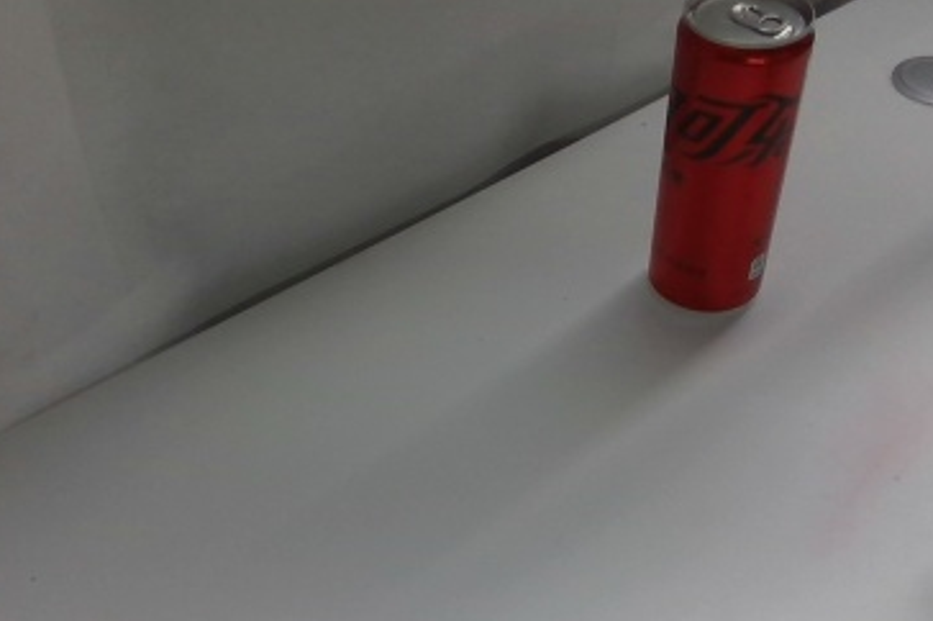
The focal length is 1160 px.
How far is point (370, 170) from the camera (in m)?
0.574
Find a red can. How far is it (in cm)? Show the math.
Location: (749, 19)
Endpoints: (668, 133), (786, 158)
Size in pixels = √((786 - 668)² + (158 - 133)²) = 121 px
Actual size ≈ 5.0 cm
Distance = focal length × actual size / size in pixels = 1160 × 5.0 / 121 = 47.9 cm
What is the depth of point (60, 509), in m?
0.483
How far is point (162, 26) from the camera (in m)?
0.443
